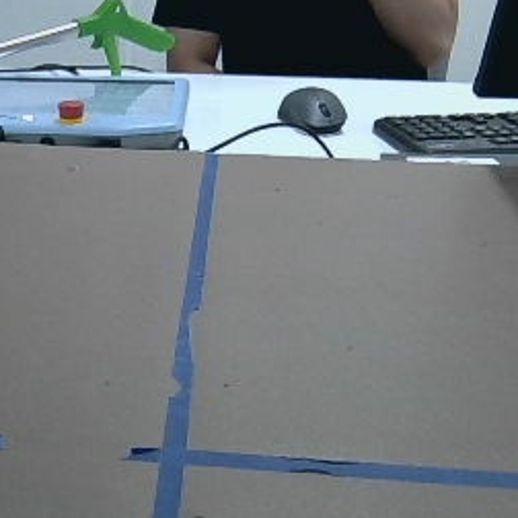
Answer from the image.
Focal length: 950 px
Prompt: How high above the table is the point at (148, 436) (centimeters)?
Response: 0.0 cm

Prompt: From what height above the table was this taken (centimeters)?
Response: 23.1 cm

